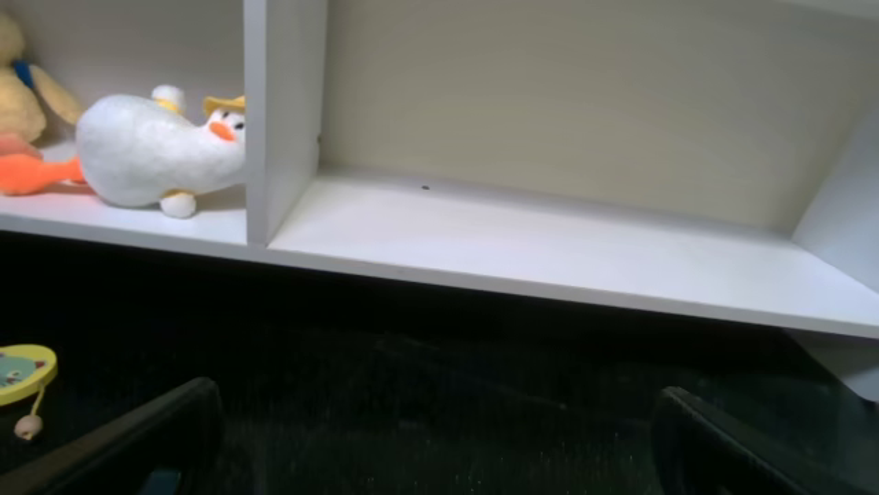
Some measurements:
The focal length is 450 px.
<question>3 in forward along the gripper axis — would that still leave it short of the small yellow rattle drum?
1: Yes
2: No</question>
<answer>1</answer>
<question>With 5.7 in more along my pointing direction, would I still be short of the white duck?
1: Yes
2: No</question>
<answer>1</answer>
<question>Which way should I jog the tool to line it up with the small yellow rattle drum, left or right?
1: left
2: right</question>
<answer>1</answer>
